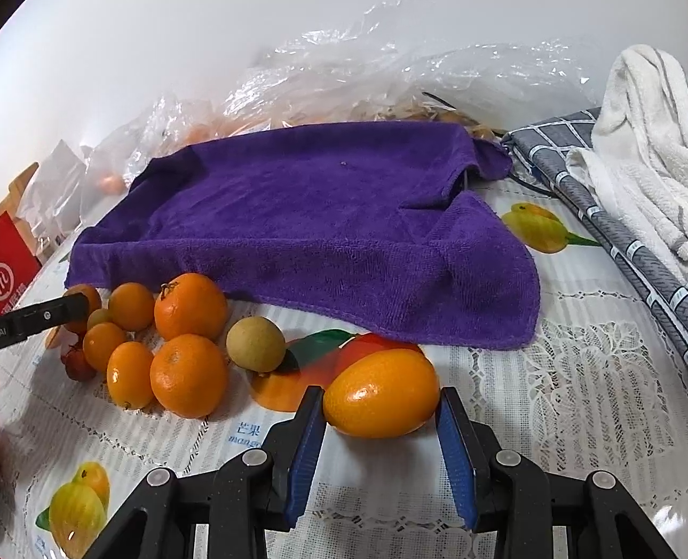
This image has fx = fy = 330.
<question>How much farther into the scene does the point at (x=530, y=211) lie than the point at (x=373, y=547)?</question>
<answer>132 mm.</answer>
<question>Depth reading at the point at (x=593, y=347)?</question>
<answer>126 mm.</answer>
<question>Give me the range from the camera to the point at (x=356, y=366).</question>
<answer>107 mm.</answer>
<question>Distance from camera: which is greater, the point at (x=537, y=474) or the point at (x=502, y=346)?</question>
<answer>The point at (x=502, y=346).</answer>
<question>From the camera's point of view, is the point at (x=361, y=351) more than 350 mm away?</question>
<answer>No.</answer>
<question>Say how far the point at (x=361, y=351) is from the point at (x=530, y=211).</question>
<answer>172 mm.</answer>
